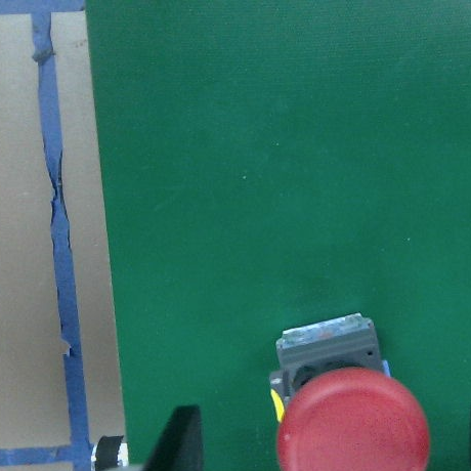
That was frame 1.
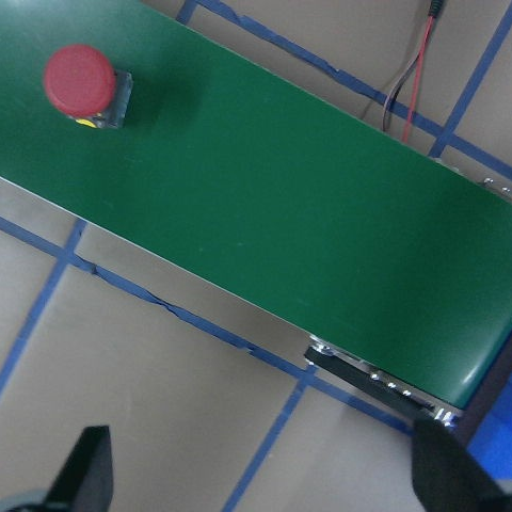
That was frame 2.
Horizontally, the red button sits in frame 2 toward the left.
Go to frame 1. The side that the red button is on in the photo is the right.
